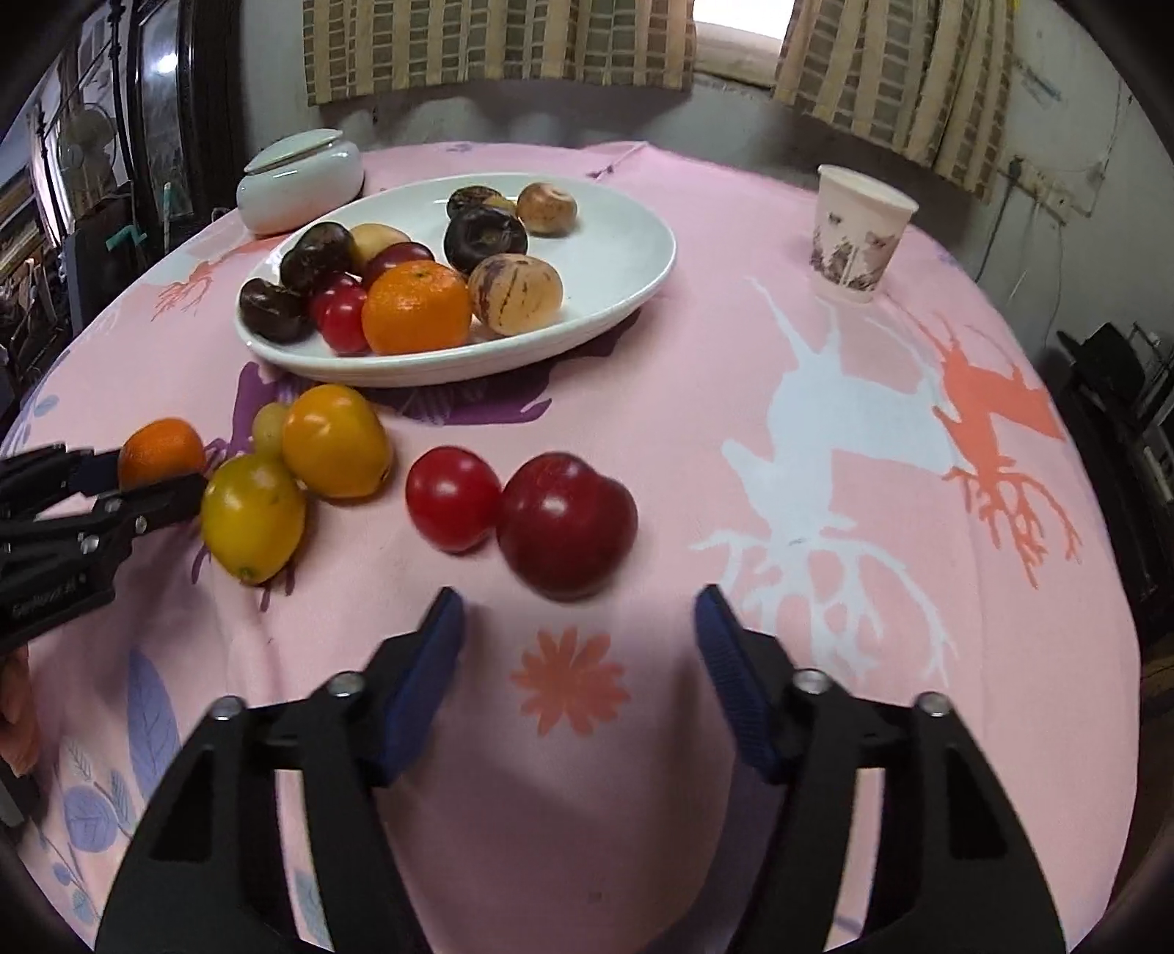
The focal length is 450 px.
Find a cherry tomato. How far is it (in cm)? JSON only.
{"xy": [454, 492], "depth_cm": 12.8}
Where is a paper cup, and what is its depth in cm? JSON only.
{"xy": [862, 216], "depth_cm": 20.4}
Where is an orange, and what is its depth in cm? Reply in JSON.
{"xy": [417, 306], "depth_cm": 15.6}
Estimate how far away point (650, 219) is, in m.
0.24
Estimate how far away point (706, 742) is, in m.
0.11
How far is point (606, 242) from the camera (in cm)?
25.8
